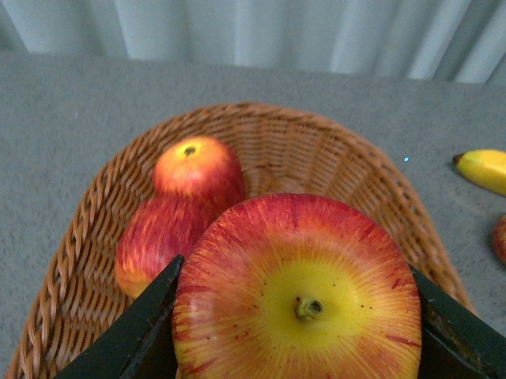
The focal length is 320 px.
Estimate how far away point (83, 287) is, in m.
0.19
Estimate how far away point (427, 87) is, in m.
0.45
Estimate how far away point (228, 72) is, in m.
0.45
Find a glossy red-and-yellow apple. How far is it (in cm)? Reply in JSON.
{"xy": [296, 276], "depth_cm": 7.4}
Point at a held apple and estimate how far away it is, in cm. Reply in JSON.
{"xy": [296, 293], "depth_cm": 7.3}
